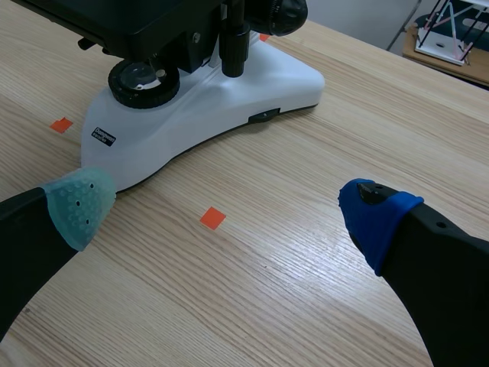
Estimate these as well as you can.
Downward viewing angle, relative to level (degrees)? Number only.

59

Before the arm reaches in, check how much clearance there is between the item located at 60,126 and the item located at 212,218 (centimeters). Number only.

19.5

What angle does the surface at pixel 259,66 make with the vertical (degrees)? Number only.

77

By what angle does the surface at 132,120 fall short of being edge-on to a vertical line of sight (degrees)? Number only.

61

